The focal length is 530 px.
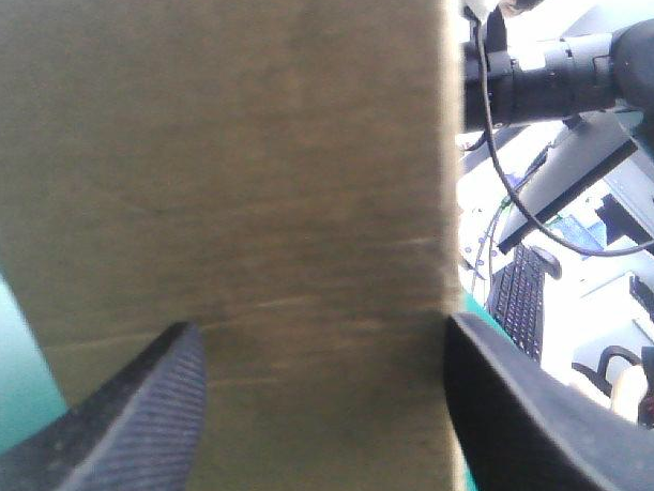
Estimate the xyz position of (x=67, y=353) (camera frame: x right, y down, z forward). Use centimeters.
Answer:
(-6.1, 2.5, 12.5)

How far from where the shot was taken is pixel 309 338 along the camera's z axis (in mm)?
121

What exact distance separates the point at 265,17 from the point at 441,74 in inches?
1.28

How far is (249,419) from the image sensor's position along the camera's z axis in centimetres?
13.3

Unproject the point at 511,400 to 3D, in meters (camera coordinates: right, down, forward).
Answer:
(0.029, 0.024, 0.086)

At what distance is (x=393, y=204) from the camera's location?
106 mm

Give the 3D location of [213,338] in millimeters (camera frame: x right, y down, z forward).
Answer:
(-26, 21, 121)

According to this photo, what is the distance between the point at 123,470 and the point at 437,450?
0.272 ft

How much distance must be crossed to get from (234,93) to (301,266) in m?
0.04

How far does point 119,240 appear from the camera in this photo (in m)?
0.11

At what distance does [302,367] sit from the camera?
0.12 m

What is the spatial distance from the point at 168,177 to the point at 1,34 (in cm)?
3.8

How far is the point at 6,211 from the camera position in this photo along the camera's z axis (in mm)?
109

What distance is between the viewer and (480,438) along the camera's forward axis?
101 mm

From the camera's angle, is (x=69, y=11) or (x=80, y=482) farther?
(x=69, y=11)

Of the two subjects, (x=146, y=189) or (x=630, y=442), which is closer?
(x=630, y=442)

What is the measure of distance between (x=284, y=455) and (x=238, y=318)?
0.04 meters

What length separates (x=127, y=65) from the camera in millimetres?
95

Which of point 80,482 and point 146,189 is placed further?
point 146,189

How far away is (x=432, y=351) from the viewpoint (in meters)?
0.12

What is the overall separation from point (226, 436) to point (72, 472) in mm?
73
